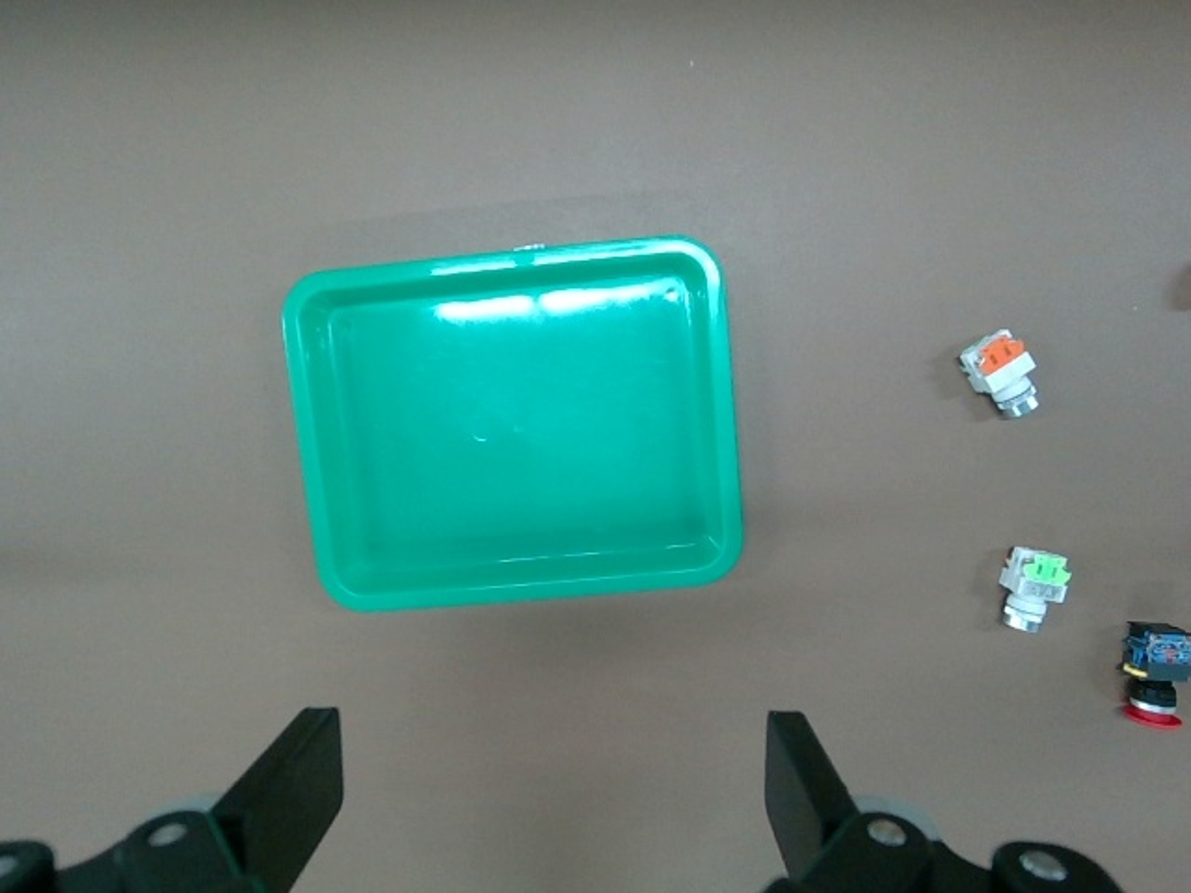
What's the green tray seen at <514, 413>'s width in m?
0.329 m
